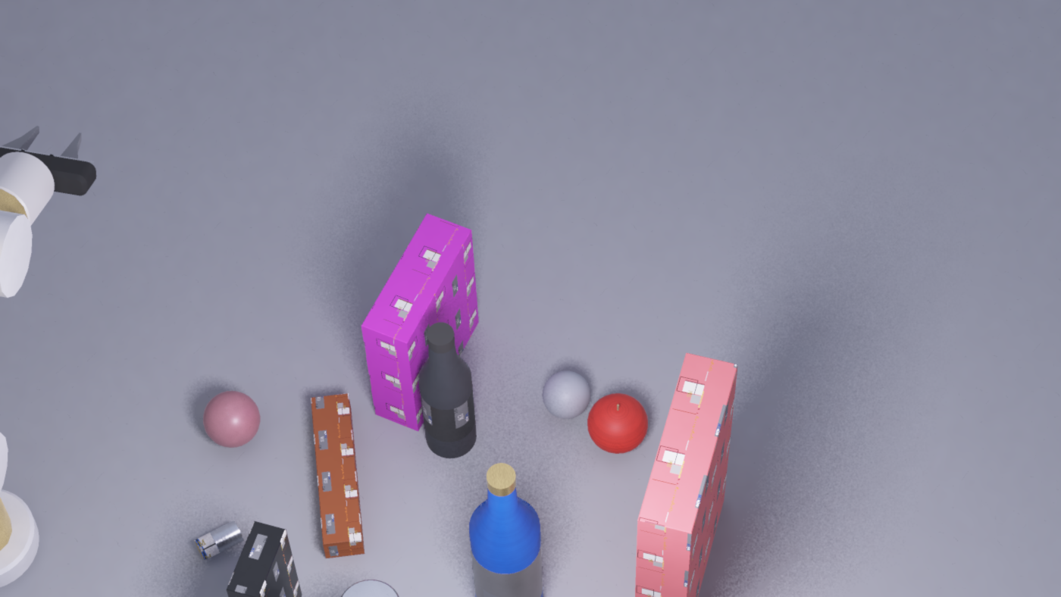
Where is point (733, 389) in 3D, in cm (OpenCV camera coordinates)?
(21.5, 9.6, 246.6)

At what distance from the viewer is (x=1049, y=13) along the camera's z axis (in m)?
3.078

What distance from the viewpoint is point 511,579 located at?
98.71 inches

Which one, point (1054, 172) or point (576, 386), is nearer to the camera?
point (576, 386)

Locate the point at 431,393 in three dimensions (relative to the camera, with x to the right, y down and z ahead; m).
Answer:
(-0.111, 0.107, 2.624)

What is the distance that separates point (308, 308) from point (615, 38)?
1.852 feet

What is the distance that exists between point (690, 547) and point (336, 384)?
601 mm

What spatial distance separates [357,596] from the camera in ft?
8.161

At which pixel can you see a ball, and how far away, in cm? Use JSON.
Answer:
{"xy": [231, 419], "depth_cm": 270.4}

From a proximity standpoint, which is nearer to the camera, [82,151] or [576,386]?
[576,386]

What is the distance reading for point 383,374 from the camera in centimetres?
267.9

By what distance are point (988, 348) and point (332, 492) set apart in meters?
0.804

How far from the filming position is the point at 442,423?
2670 millimetres

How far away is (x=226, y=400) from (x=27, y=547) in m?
0.279

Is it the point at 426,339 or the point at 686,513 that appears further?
the point at 426,339

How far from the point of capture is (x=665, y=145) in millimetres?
2977

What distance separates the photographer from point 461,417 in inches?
105.11

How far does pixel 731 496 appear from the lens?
2.706 metres
